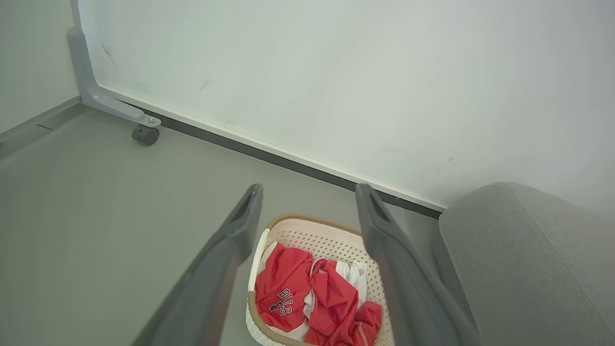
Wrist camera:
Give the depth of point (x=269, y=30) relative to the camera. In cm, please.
The depth is 53.0 cm.
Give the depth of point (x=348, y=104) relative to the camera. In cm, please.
The depth is 63.7 cm.
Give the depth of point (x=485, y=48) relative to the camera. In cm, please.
The depth is 52.2 cm.
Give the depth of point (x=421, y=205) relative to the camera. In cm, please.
The depth is 85.2 cm.
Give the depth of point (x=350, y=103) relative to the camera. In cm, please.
The depth is 63.4 cm.
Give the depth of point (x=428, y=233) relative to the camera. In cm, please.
The depth is 81.6 cm.
